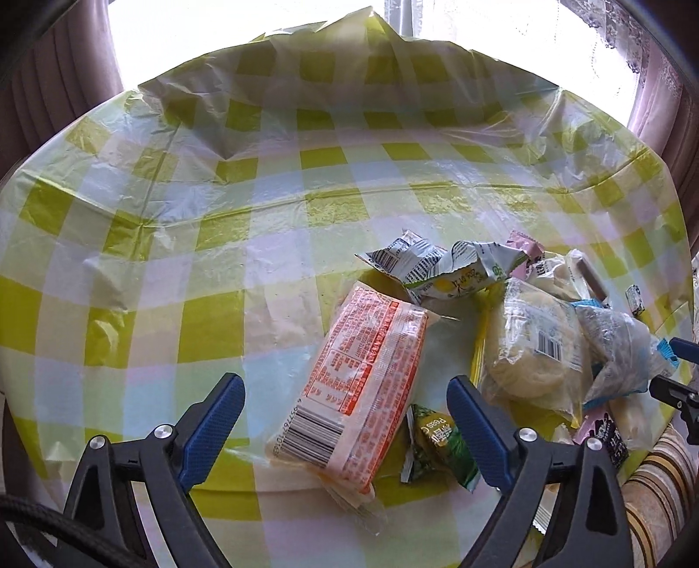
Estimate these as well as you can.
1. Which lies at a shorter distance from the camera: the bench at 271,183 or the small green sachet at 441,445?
the small green sachet
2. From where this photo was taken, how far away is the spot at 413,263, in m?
0.172 m
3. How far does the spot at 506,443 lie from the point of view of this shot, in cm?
6.2 cm
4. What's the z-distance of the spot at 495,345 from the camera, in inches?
5.0 in
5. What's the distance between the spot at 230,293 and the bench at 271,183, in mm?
150 mm
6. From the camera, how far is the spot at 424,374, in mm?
156 mm
